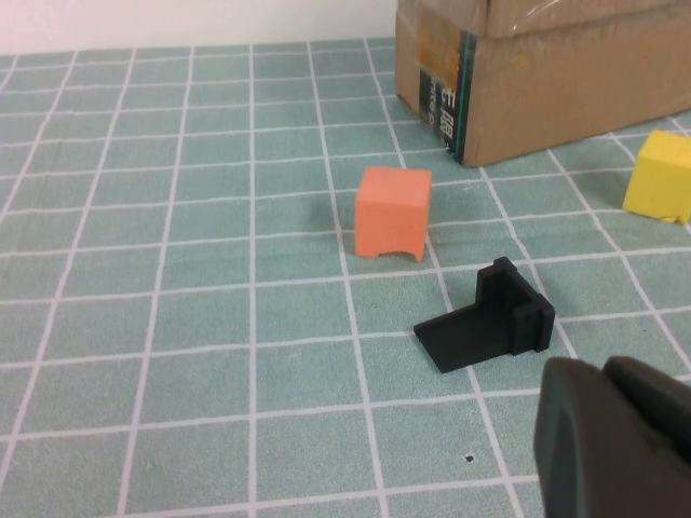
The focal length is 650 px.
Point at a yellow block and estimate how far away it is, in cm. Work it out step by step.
Position in the image: (661, 176)
Edge pixels: (654, 218), (675, 134)
Span in the image = √((675 - 654)² + (218 - 134)²) = 87 px
Actual span ≈ 4.8 cm
Depth = focal length · actual span / span in the image = 650 · 4.8 / 87 = 35.9 cm
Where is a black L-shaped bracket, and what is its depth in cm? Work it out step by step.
Position in the image: (488, 317)
Edge pixels: (441, 372), (534, 290)
Span in the image = √((534 - 441)² + (372 - 290)²) = 124 px
Actual span ≈ 5.5 cm
Depth = focal length · actual span / span in the image = 650 · 5.5 / 124 = 28.8 cm
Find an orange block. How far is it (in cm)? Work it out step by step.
Position in the image: (394, 212)
Edge pixels: (388, 253), (395, 167)
Span in the image = √((395 - 388)² + (253 - 167)²) = 86 px
Actual span ≈ 4.6 cm
Depth = focal length · actual span / span in the image = 650 · 4.6 / 86 = 34.8 cm
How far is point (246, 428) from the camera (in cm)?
27.2
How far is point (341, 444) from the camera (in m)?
0.265
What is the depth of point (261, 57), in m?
0.549
